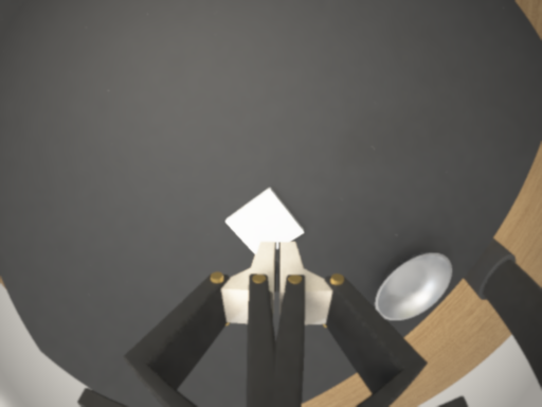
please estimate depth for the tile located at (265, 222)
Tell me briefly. Around 0.217 m.
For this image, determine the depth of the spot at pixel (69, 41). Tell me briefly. 0.152 m, roughly.
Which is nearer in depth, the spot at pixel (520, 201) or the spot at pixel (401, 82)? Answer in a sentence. The spot at pixel (401, 82) is nearer the lens.
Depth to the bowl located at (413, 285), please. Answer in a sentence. It's 0.244 m away.
